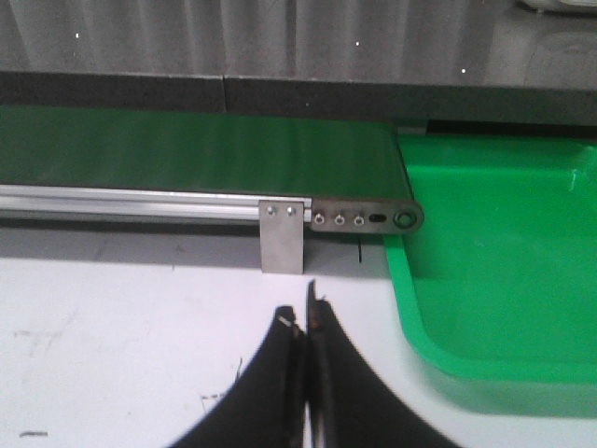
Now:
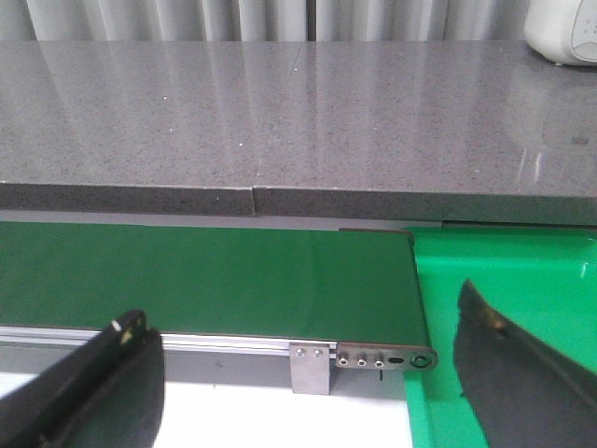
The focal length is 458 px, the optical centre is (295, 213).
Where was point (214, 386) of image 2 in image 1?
[172, 268]
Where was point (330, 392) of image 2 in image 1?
[304, 271]
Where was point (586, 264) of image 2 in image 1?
[575, 171]
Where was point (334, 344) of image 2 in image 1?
[309, 202]
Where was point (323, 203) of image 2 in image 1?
[300, 97]
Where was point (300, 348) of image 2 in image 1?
[271, 205]
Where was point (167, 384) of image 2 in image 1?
[119, 263]
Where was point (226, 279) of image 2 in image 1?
[190, 151]
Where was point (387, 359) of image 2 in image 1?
[368, 217]
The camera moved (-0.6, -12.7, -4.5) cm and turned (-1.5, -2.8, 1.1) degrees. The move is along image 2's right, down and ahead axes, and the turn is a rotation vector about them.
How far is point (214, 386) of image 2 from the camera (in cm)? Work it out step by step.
In image 1: (172, 268)
Lens distortion: small
Without the rotation = (172, 268) rotated by (1.5, 2.8, -1.1) degrees = (197, 257)
Disparity in y = 257 - 386 = -129 px
Pixels from centre = 257 - 213 = 44 px
Depth = (focal length * move down - pixels from centre * move ahead) / disparity = (458 * (-12.7) - 44 * (-4.5)) / (-129) = (-5816.6 - (-198)) / (-129) = -5618.6 / (-129) = 43.6 cm
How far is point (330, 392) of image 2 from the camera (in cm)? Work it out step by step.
In image 1: (304, 271)
Lens distortion: small
Without the rotation = (304, 271) rotated by (1.5, 2.8, -1.1) degrees = (327, 259)
Disparity in y = 259 - 392 = -133 px
Pixels from centre = 259 - 213 = 46 px
Depth = (focal length * move down - pixels from centre * move ahead) / disparity = (458 * (-12.7) - 46 * (-4.5)) / (-133) = (-5816.6 - (-207)) / (-133) = -5609.6 / (-133) = 42.2 cm
